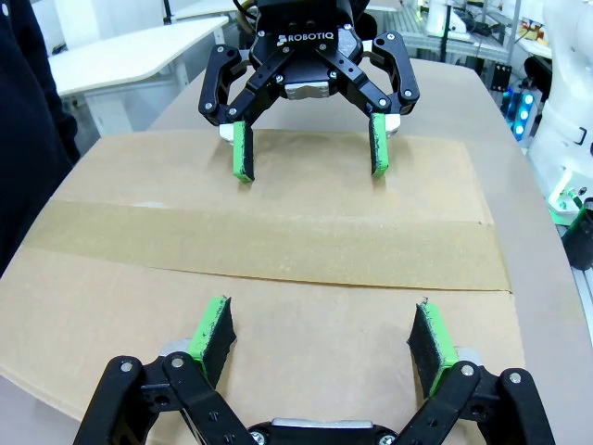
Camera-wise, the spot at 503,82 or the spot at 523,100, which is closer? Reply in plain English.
Between the spot at 523,100 and the spot at 503,82, the nearer to the camera turns out to be the spot at 503,82.

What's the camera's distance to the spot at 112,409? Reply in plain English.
The camera depth at the spot at 112,409 is 7.4 cm.

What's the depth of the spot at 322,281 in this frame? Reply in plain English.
Seen from the camera, the spot at 322,281 lies at a depth of 17.6 cm.

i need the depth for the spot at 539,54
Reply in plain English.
The spot at 539,54 appears at a camera distance of 108.8 cm.

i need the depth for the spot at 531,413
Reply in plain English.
The spot at 531,413 sits 6.9 cm from the camera.

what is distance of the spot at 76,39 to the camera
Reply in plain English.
The depth of the spot at 76,39 is 137.7 cm.

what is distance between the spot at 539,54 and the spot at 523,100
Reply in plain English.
Measured point to point, the spot at 539,54 and the spot at 523,100 are 52.3 cm apart.

